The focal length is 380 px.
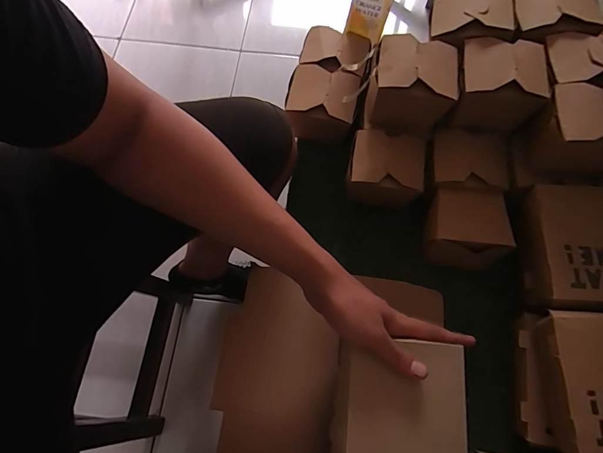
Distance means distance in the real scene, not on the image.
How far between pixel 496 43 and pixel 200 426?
0.916m

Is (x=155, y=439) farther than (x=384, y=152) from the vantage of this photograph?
Yes

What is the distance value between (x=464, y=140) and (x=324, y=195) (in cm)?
20.9

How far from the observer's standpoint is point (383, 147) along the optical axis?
0.507 meters

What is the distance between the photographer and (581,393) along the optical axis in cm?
38.9

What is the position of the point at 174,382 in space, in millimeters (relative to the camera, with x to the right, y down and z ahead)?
(-301, 370, 892)

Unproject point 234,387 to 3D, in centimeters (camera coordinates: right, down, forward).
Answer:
(-8.5, 20.6, 48.1)

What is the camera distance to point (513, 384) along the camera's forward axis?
1.495 ft

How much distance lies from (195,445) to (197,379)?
0.137 m

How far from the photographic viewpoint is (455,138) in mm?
512

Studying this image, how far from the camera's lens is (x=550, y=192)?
18.64 inches

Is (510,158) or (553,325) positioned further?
(510,158)

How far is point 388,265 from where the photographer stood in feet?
1.886

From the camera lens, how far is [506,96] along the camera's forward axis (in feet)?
1.469

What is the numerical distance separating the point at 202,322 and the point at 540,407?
0.726 m

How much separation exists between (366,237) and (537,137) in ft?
0.845

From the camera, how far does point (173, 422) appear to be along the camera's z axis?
853 mm

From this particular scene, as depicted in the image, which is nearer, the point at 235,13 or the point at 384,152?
the point at 384,152

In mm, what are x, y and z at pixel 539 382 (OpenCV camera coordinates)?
(276, 181, 436)

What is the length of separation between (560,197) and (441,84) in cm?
20.4

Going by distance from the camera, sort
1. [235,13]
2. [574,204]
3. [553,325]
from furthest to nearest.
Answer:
[235,13], [574,204], [553,325]

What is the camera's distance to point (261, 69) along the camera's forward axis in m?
1.270

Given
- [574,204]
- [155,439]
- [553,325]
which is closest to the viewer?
[553,325]
